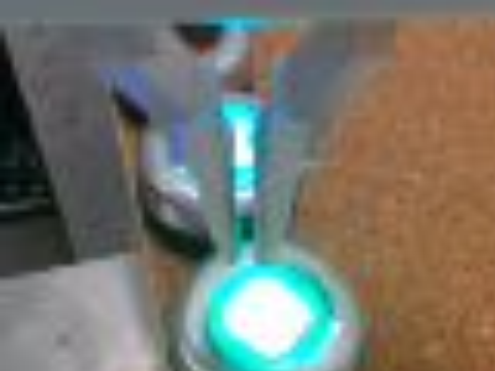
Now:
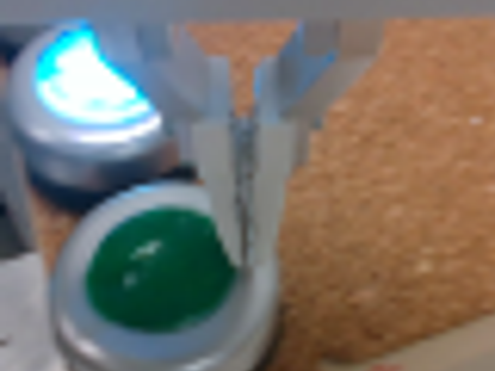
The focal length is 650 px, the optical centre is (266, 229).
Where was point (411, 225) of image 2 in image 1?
[476, 291]
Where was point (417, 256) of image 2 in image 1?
[480, 319]
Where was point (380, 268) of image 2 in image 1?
[446, 328]
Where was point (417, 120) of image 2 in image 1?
[486, 196]
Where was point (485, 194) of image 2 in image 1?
out of view
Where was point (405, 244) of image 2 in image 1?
[470, 307]
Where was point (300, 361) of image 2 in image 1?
out of view
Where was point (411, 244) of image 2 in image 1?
[475, 308]
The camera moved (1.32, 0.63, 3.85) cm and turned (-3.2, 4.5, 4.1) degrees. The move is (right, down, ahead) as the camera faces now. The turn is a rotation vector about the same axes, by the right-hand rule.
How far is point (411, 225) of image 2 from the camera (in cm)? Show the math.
Same point in image 1: (476, 291)
Lens distortion: small
With the camera's turn undone = (476, 291) rotated by (3.2, -4.5, -4.1) degrees = (423, 241)
Parallax in y = 241 − 225 = 16 px
Pixels from centre = 241 − 229 = 12 px
Depth = (focal length × move down − pixels from centre × move ahead) / parallax = (650 × 0.63 − 12 × 3.85) / 16 = (409.5 − 46.2) / 16 = 363.3 / 16 = 22.7 cm
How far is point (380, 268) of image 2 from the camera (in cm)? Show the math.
Same point in image 1: (446, 328)
Lens distortion: small
With the camera's turn undone = (446, 328) rotated by (3.2, -4.5, -4.1) degrees = (396, 279)
Parallax in x = 396 − 380 = 16 px
Pixels from centre = 396 − 266 = 130 px
Depth = (focal length × move right − pixels from centre × move ahead) / parallax = (650 × 1.32 − 130 × 3.85) / 16 = (858 − 500.5) / 16 = 357.5 / 16 = 22.3 cm
